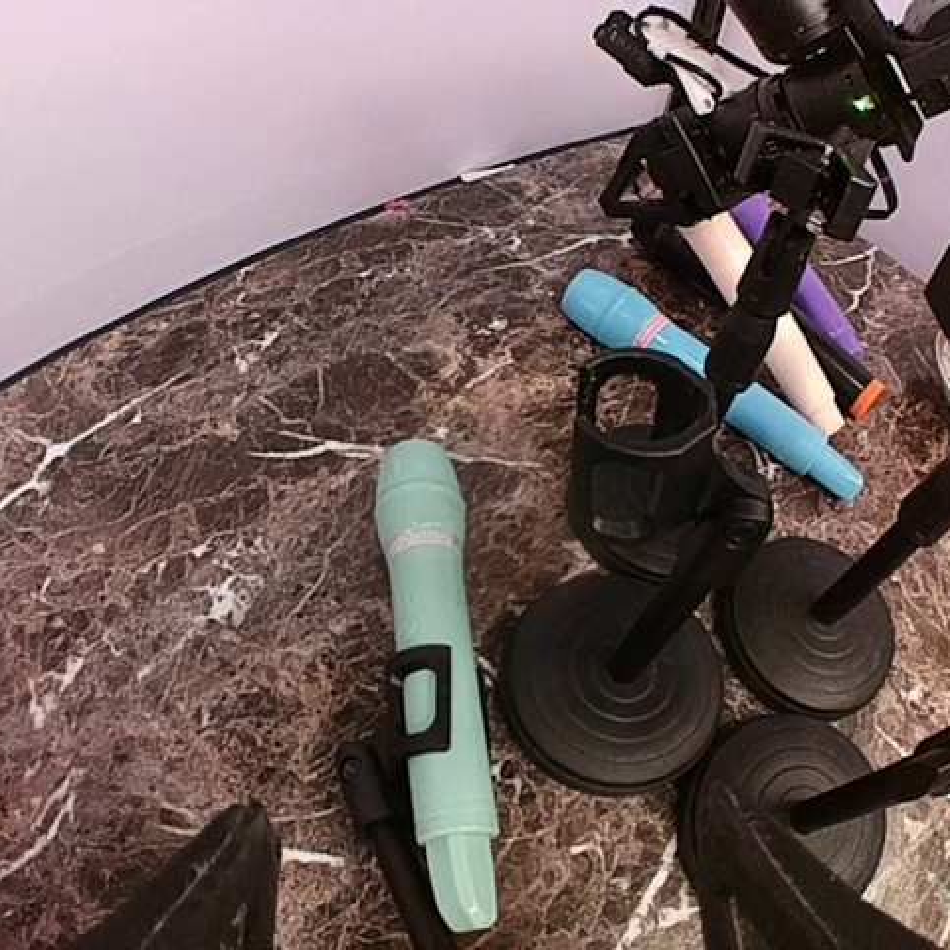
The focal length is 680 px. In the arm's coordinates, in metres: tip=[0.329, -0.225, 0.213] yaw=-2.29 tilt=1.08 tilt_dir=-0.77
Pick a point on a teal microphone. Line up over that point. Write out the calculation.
Teal microphone: pixel (420, 513)
Where the gripper would land: (442, 892)
Offset right in the picture ~ -0.013 m
Offset up in the picture ~ 0.168 m
Picture right, in the arm's axes = (cos(yaw), sin(yaw)) = (cos(-2.29), sin(-2.29)) = (-0.659, -0.752)
Picture up, in the arm's axes = (-sin(yaw), cos(yaw)) = (0.752, -0.659)
Move = offset right * picture right + offset up * picture up = -0.013 * (-0.659, -0.752) + 0.168 * (0.752, -0.659) = (0.135, -0.101) m
Goal = tip + move = (0.329, -0.225) + (0.135, -0.101) = (0.464, -0.326) m
Distance to move = sqrt(0.135**2 + (-0.101)**2) = 0.169 m
Lined up before moving (within 0.02 m)? 0.169 >= 0.02, so no
